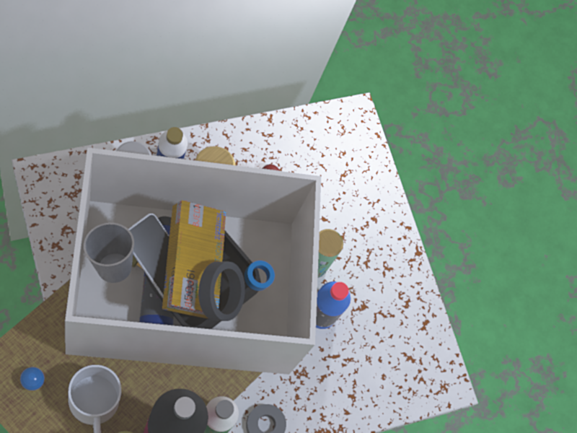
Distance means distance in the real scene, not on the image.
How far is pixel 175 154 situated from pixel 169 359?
37.5 centimetres

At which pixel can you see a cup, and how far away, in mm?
(110, 251), 1799 mm

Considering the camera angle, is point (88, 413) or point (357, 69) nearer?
point (88, 413)

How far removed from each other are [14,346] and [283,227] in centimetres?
54.1

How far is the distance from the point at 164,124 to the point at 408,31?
118.8 cm

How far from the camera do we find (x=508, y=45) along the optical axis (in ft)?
11.213

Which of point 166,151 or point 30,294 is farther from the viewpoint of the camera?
point 30,294

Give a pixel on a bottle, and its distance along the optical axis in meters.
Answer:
(331, 303), 1.856 meters

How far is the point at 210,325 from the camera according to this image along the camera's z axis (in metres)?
1.817

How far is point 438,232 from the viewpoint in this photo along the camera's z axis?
313.0 cm

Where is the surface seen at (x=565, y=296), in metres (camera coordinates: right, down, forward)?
(0.818, 0.238, 3.135)

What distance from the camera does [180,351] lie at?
1.800 metres

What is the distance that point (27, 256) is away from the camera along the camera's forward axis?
2867 mm

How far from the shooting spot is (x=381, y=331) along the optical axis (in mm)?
1986

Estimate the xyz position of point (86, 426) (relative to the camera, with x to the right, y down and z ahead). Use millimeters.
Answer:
(-348, 360, 1821)

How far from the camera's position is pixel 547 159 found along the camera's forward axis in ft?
10.806

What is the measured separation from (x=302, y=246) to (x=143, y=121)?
0.688m

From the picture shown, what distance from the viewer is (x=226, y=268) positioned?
1.749m

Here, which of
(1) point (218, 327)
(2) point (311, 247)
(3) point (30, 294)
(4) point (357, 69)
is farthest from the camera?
(4) point (357, 69)
